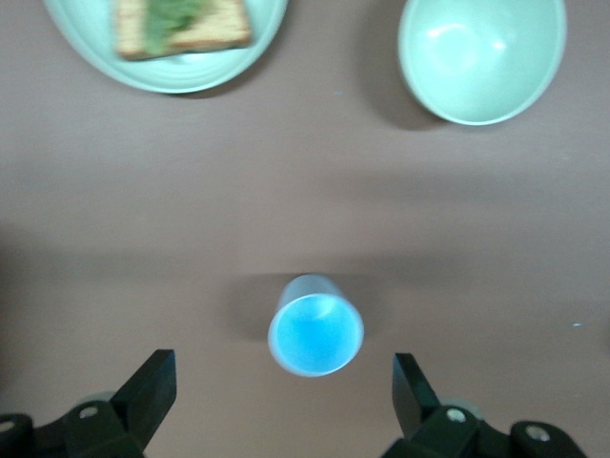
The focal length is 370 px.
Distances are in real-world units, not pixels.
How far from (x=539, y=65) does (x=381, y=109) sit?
0.138 metres

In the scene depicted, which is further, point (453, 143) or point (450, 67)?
point (453, 143)

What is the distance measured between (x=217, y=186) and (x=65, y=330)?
0.226 meters

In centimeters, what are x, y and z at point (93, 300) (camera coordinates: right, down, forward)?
(-22.3, 7.0, 38.3)

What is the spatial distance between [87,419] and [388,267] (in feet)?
1.077

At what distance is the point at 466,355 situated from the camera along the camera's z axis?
42.5 cm

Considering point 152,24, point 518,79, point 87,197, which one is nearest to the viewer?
point 152,24

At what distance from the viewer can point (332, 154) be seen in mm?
364

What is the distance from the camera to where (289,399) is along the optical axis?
425 millimetres

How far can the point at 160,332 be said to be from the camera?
0.396 meters

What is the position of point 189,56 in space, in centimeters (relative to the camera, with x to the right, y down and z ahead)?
(-10.6, -15.7, 32.6)

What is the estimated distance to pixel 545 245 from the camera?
401 millimetres

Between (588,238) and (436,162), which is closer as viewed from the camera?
(436,162)

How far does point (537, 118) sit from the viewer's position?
369mm

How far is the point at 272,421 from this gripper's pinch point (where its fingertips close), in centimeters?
31.1

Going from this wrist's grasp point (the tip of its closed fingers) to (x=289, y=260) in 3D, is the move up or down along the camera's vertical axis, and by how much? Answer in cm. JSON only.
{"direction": "up", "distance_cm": 3.4}

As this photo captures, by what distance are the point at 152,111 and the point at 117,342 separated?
24.4cm

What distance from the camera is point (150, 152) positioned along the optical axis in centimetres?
35.3

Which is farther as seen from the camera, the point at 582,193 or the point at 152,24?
the point at 582,193

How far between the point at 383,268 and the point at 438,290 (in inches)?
2.69

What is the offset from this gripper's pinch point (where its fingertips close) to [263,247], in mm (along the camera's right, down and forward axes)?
(-35, -47, 217)

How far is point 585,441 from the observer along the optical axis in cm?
46.4

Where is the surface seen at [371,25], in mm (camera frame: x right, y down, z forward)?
(59, -192, 340)

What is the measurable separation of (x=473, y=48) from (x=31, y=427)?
1.320 ft

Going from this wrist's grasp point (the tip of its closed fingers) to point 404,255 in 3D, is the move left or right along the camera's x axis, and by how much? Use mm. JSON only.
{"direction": "right", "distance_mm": 113}

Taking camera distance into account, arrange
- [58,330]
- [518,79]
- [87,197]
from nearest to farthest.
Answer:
1. [518,79]
2. [87,197]
3. [58,330]

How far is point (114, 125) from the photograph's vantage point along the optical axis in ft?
1.135
